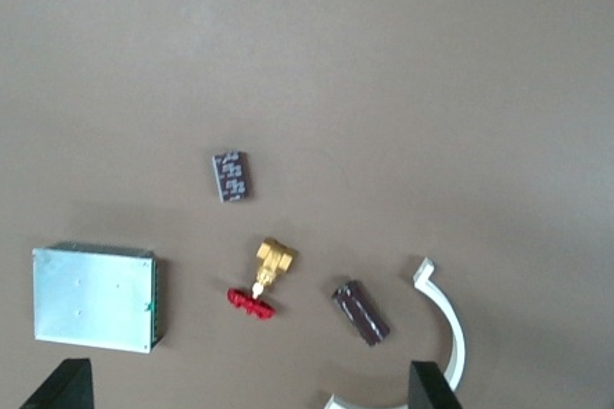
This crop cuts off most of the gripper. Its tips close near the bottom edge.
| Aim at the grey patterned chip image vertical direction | up |
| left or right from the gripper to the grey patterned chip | left |
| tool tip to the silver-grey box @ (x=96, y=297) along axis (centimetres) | 38.0 |
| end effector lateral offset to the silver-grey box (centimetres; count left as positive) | 18.4 |
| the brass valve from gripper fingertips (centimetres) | 36.8 |
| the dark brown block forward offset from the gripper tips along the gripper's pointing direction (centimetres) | 35.7 |
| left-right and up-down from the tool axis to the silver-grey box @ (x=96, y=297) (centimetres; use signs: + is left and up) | [18.4, -8.4] |
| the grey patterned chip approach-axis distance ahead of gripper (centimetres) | 36.9 |
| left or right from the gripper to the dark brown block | right |
